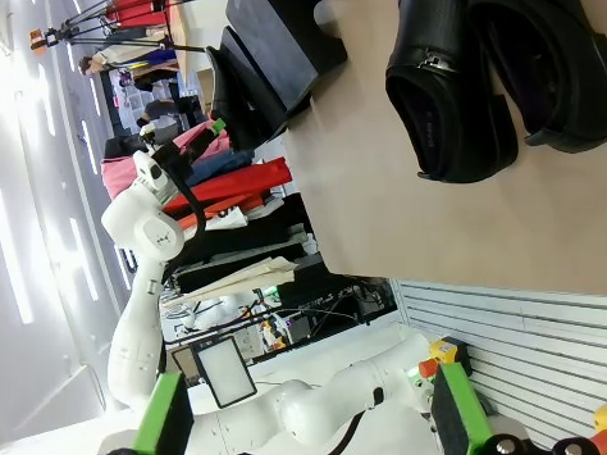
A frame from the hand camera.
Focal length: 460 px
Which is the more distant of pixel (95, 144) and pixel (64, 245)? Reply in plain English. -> Pixel (95, 144) is the farther one.
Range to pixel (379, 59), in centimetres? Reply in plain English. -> Approximately 63.5cm.
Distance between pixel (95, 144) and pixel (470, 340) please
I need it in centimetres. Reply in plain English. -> roughly 690.5cm
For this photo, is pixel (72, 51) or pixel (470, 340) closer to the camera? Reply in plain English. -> Should be pixel (470, 340).
